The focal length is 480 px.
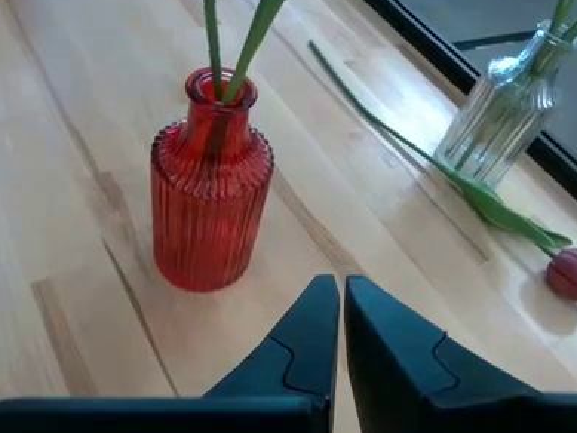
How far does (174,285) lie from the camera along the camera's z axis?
0.281 m

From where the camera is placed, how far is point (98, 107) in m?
0.357

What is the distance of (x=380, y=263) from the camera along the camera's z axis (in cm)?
32.2

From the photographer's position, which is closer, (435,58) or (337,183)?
(337,183)

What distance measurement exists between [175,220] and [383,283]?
0.146m

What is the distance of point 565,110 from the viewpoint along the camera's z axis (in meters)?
2.099

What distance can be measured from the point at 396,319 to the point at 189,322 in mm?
208

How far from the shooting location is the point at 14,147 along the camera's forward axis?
12.61 inches

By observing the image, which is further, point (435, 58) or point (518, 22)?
point (518, 22)

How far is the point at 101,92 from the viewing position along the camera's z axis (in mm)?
368

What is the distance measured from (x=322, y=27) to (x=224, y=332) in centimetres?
34.6

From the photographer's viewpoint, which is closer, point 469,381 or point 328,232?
point 469,381

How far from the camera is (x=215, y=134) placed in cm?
20.8

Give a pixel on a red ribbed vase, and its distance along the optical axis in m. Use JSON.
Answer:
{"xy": [212, 200], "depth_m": 0.221}

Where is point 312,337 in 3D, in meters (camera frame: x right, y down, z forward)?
(0.004, 0.018, 0.073)

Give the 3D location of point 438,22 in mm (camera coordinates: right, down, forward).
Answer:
(743, -957, 2347)

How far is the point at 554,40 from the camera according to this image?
30.5cm

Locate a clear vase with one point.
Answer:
(509, 104)

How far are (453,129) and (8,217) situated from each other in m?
0.320
